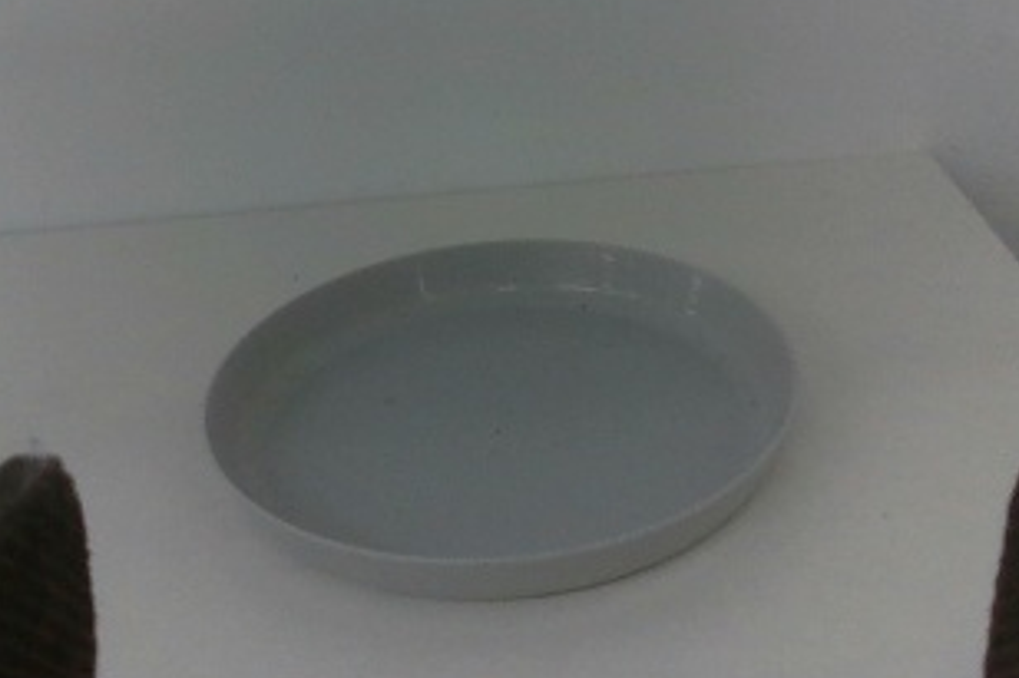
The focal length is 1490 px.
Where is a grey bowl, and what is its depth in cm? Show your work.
Position in the image: (504, 415)
Endpoints: (206, 418), (792, 418)
Apparent size = 792 - 206 = 586 px
Actual size ~ 18.1 cm
Distance from the camera = focal length * actual size / apparent size = 1490 * 18.1 / 586 = 46.0 cm
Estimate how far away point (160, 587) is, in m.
0.424
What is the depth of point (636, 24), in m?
0.637
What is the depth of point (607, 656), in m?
0.390
